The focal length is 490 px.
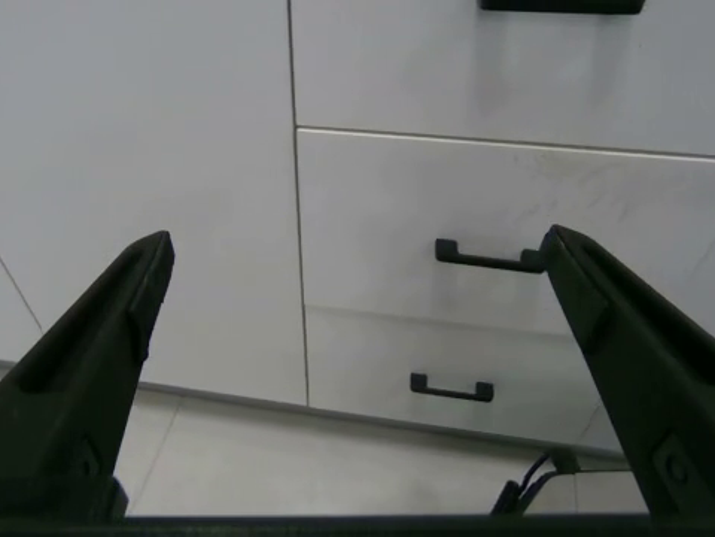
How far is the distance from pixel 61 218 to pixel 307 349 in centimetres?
31.4

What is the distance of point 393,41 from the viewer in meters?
0.36

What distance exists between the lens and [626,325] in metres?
0.10

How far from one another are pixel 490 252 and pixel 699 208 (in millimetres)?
168

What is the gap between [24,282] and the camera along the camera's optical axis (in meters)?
0.59

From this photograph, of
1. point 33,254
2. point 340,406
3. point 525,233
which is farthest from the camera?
point 340,406

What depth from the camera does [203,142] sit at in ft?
1.43

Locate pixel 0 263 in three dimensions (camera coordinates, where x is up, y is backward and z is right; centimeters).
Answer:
(0.6, -57.5, -43.6)

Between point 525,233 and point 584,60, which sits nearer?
point 584,60

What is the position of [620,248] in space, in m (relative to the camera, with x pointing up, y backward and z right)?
(0.018, -0.457, 0.236)

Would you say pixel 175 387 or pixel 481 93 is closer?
pixel 481 93

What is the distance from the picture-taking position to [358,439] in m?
0.75

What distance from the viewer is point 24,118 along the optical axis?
442mm

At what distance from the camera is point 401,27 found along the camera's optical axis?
359 mm

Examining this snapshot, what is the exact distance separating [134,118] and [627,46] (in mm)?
391

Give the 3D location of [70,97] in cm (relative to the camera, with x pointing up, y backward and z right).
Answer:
(15.1, -42.2, -25.3)

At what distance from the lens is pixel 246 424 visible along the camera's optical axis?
76.2cm

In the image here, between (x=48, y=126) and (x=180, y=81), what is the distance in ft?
0.49

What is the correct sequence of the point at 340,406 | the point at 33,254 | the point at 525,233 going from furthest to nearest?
the point at 340,406 > the point at 33,254 > the point at 525,233

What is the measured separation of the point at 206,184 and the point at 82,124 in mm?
122

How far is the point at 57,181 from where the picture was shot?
482mm

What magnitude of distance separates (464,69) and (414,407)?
433mm

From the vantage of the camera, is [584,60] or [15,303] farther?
[15,303]
